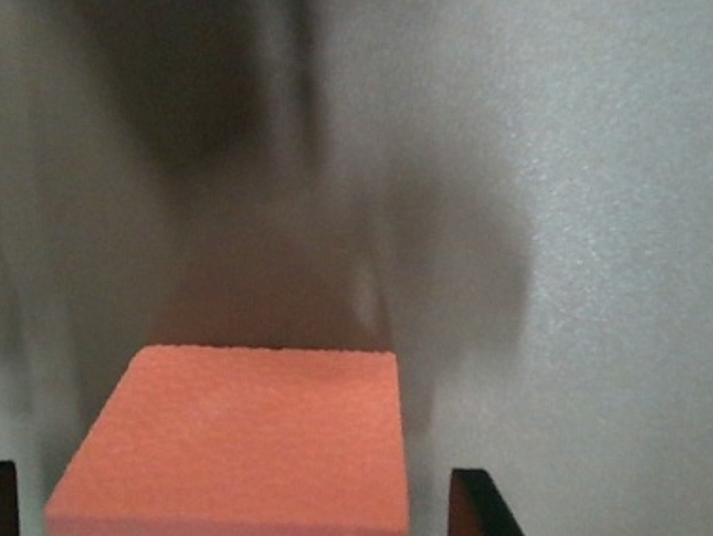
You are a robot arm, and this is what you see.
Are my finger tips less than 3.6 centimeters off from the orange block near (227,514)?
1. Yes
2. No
2
